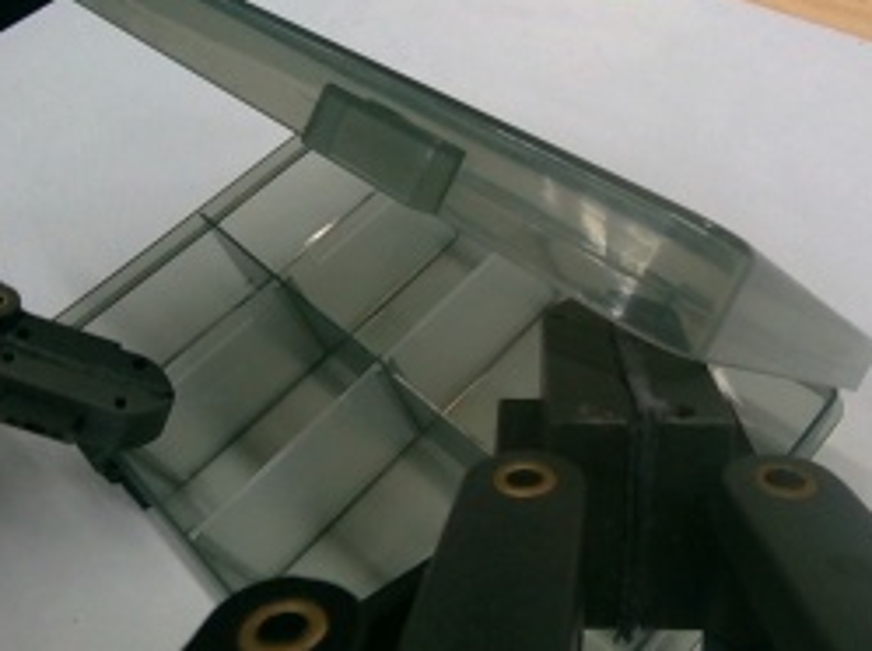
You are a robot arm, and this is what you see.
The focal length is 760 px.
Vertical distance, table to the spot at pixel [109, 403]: 0.061 metres
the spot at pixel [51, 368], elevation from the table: 0.069 metres
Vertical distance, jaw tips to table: 0.111 metres
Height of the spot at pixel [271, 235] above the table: 0.019 metres
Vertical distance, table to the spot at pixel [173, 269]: 0.031 metres
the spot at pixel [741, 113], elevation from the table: 0.000 metres
